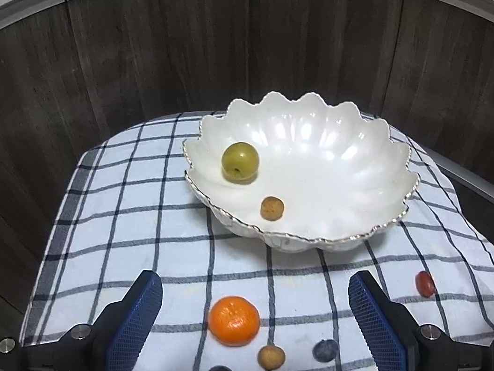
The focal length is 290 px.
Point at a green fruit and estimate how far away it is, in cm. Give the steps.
Position in the image: (240, 163)
Edge pixels: (240, 142), (240, 184)
Size in pixels = 184 - 142 = 42 px
True size ≈ 5.5 cm
Distance = focal length × true size / size in pixels = 290 × 5.5 / 42 = 38.0 cm
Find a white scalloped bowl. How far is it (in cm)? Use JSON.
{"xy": [352, 179], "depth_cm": 38.3}
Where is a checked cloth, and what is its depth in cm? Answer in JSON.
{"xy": [146, 217], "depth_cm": 34.1}
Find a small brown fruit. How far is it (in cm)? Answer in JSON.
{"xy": [271, 208], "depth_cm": 32.1}
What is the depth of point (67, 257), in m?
0.290
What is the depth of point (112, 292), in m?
0.266
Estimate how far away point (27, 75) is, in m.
0.329
